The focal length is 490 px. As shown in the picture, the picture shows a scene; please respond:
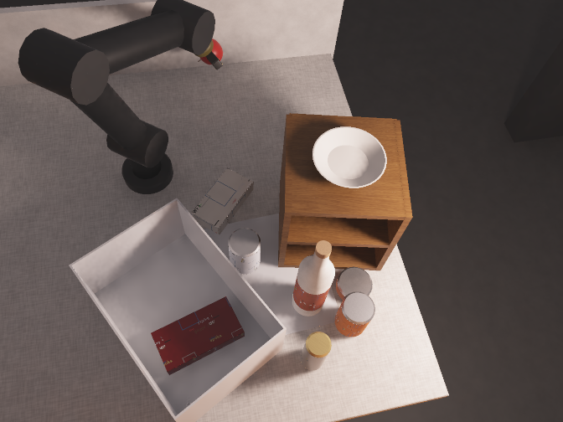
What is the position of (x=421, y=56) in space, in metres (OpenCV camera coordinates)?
(0.741, -0.816, 2.594)

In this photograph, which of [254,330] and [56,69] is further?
[254,330]

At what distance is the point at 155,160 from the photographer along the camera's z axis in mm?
1210

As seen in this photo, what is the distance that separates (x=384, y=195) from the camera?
1007 mm

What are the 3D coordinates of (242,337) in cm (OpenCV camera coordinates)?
(-8.8, 28.6, 112.5)

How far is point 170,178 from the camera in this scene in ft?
4.299

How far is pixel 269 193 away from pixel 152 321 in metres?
0.440

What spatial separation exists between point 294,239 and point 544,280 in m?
1.401

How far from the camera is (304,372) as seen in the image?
110.0 cm

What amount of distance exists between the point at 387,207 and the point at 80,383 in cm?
74.7

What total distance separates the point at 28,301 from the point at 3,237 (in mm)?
188

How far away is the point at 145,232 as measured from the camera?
1.114 metres

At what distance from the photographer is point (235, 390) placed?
1.074m

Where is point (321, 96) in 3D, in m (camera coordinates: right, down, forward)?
(0.121, -0.347, 1.500)

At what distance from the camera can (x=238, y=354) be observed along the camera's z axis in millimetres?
1109

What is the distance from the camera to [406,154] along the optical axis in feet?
7.458

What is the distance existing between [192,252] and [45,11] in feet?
2.363

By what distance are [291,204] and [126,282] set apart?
469 millimetres

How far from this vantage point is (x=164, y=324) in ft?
3.719
